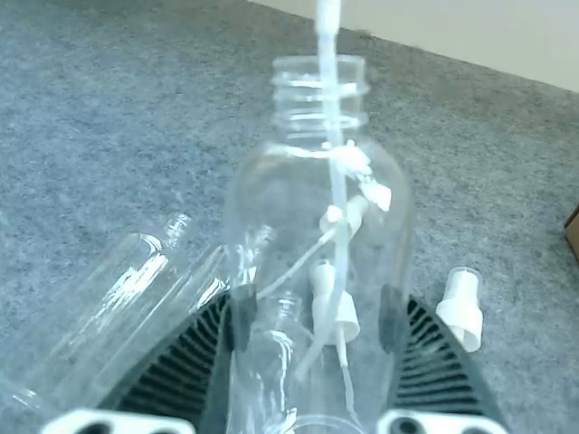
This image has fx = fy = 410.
The surface at column 129, row 50 is how far from the camera?
Answer:
Roughly 419 millimeters.
Compute the depth of the surface at column 478, row 141 in camera coordinates.
Answer:
It's about 323 millimeters away.
If I'm looking through this camera, how far away is the surface at column 422, row 205?
Answer:
It's about 273 millimeters away.
If you measured straight from the surface at column 478, row 141 to the surface at column 129, row 50 with a ruler, what would you get?
Answer:
They're about 347 millimeters apart.
Could you check which is nearer to the camera, the surface at column 467, row 199 or the surface at column 85, row 386?
Answer:
Pretty sure it's the surface at column 85, row 386.
